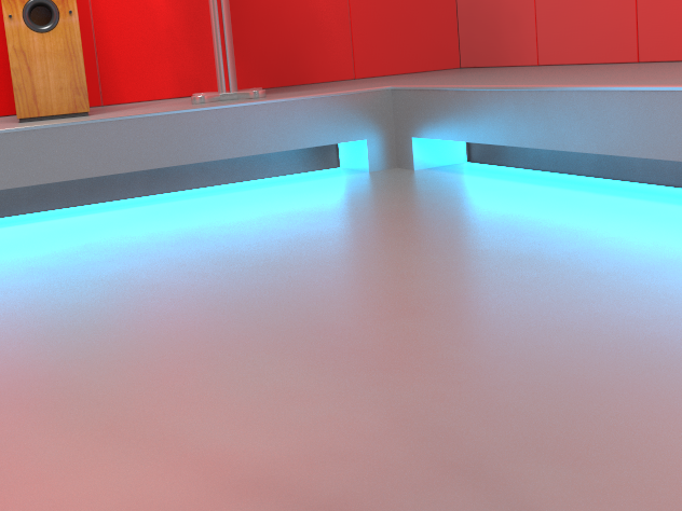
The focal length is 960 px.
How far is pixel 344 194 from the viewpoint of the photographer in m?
2.52

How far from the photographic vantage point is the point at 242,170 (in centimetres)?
293

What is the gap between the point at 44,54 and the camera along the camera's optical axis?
8.75ft

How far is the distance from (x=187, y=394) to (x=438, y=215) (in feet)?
3.59

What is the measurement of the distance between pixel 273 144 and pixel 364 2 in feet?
3.89

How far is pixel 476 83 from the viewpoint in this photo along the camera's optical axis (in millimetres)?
2686

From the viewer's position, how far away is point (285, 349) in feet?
4.20

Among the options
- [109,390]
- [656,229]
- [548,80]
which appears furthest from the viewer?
[548,80]

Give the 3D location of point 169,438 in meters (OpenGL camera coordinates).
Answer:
(-0.18, -0.19, -1.02)

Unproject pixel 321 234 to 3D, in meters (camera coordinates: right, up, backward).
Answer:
(-0.04, 0.04, -2.02)

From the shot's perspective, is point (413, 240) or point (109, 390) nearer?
point (109, 390)

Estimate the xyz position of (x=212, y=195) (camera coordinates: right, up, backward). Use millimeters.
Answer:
(-366, 170, -2704)

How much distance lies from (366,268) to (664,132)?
2.41 feet

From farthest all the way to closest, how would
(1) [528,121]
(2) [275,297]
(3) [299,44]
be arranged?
1. (3) [299,44]
2. (1) [528,121]
3. (2) [275,297]

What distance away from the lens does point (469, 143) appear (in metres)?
2.93

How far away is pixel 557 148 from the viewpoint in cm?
227

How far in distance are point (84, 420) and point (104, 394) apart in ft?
0.27

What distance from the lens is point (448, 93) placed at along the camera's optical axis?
2.63 metres

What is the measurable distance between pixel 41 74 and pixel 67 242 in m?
0.73

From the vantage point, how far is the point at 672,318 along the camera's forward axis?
1278mm

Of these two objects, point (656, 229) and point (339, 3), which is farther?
point (339, 3)

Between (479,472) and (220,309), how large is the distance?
2.29 ft

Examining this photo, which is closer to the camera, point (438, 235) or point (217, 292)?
point (217, 292)
